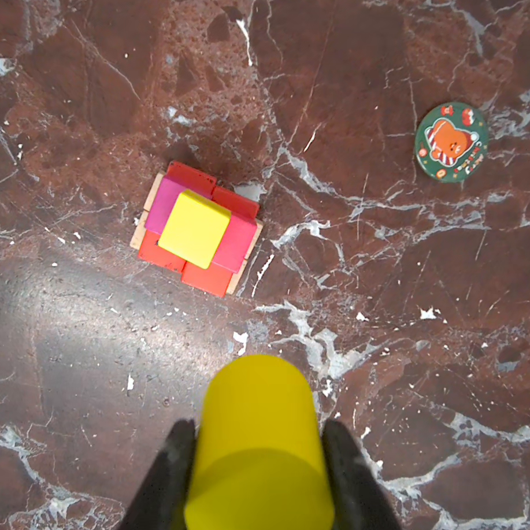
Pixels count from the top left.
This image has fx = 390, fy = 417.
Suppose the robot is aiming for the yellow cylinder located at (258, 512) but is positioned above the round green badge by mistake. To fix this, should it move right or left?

Left.

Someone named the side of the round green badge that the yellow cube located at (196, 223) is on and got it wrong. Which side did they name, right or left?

Right.

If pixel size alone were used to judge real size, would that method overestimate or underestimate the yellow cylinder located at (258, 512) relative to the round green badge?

Overestimate.

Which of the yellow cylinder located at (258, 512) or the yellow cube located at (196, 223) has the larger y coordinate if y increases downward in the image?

The yellow cylinder.

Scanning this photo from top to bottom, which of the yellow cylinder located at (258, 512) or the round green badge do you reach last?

The yellow cylinder.

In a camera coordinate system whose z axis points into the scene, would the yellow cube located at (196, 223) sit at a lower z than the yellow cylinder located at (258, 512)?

No.

